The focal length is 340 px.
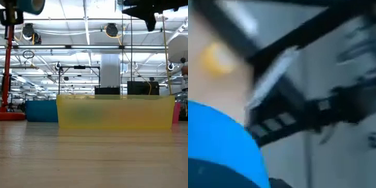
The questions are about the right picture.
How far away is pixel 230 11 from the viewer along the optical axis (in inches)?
29.67

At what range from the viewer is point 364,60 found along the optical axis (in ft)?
16.038

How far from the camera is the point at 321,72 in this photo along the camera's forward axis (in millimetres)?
3918

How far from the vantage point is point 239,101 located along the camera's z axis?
25.65 inches

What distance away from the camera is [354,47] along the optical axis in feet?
16.663

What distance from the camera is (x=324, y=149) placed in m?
3.149

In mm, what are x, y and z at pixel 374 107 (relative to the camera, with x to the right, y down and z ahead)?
(212, 36, 853)

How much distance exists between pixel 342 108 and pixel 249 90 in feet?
0.875

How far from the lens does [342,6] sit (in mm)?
670

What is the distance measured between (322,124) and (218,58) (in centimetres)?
38.5

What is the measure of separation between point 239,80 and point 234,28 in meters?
0.122

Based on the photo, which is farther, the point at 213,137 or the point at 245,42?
the point at 245,42

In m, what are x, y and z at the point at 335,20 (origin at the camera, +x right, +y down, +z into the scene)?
(0.095, -0.138, 0.686)

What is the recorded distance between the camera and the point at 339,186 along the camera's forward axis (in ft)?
10.117

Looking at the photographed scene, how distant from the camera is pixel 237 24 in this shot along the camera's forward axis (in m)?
0.752

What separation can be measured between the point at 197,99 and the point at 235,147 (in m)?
0.483

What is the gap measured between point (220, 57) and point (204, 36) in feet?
0.208

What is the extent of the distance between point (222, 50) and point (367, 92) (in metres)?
0.374

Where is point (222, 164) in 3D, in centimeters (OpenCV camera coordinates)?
(-1.2, 1.5, 6.8)
